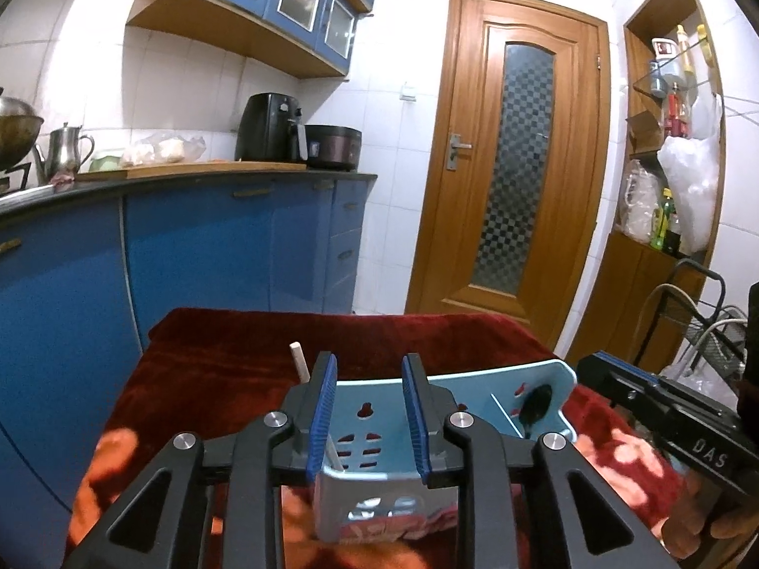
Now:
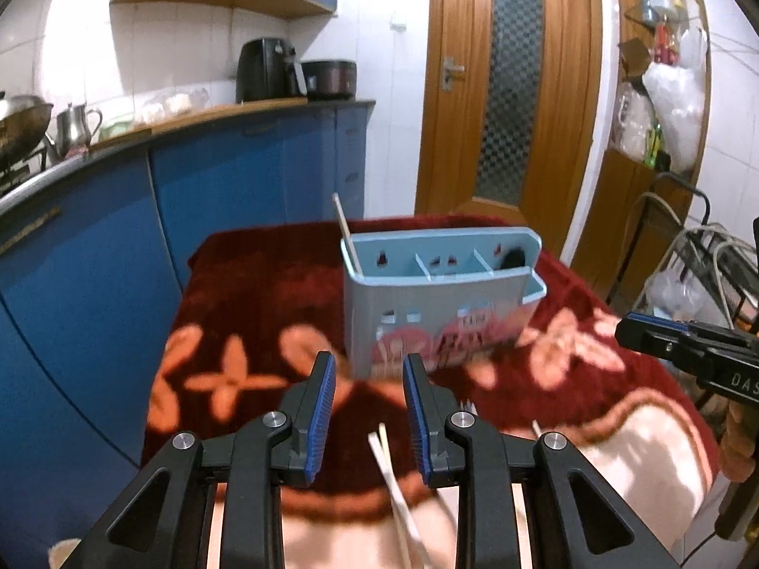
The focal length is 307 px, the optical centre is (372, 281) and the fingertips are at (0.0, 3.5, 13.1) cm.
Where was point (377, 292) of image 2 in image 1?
[353, 485]
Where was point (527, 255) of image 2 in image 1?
[555, 390]
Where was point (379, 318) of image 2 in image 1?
[354, 504]
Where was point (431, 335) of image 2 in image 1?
[423, 516]
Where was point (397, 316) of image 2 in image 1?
[378, 501]
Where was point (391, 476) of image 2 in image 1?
out of view
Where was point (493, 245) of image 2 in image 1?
[515, 384]
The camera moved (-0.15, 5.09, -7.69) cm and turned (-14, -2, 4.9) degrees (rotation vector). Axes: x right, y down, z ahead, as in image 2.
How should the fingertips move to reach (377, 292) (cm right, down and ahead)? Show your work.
In image 1: (353, 485)
Lens distortion: too large to triangulate
Estimated depth ≈ 20.4 cm
Right of the camera = (x - centre x) * depth / focal length = (377 - 372) * 20.4 / 307 = 0.3 cm
Down from the camera = (y - centre y) * depth / focal length = (292 - 281) * 20.4 / 307 = 0.7 cm
From the fingertips = (right, down, depth) - fingertips = (0.3, 0.7, 20.4) - (0.0, 3.5, 13.1) = (0.3, -2.8, 7.3) cm
Would closing now pinch that exact spot? no
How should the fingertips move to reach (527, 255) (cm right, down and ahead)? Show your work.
In image 1: (555, 390)
Lens distortion: too large to triangulate
Estimated depth ≈ 28.5 cm
Right of the camera ≈ 15.9 cm
Down from the camera ≈ -2.7 cm
From the fingertips = (right, down, depth) - fingertips = (15.9, -2.7, 28.5) - (0.0, 3.5, 13.1) = (15.9, -6.2, 15.4) cm
Would closing now pinch that exact spot? no
